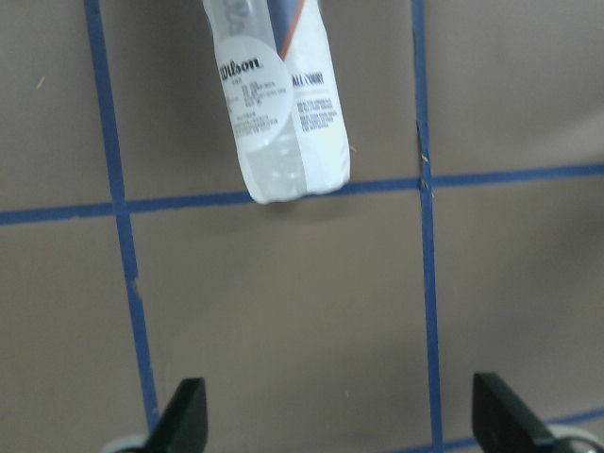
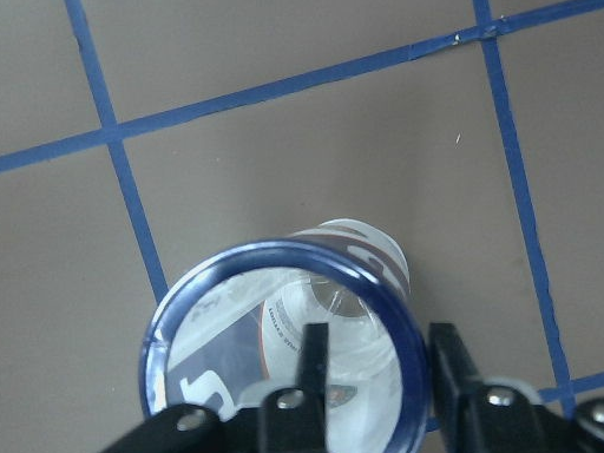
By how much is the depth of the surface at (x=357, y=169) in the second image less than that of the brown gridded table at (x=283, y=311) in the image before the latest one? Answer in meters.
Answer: 0.055 m.
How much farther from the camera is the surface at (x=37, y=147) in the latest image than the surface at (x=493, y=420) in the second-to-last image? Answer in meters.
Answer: 0.230 m.
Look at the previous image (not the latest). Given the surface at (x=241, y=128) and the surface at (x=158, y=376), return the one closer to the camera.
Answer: The surface at (x=241, y=128).
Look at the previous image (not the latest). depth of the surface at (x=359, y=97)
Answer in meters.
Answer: Roughly 0.395 m.
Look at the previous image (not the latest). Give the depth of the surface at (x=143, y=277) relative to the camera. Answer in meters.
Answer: Roughly 0.376 m.
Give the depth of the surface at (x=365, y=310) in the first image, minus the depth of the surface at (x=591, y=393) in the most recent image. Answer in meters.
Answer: 0.064 m.
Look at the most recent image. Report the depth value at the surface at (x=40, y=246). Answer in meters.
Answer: Roughly 0.367 m.
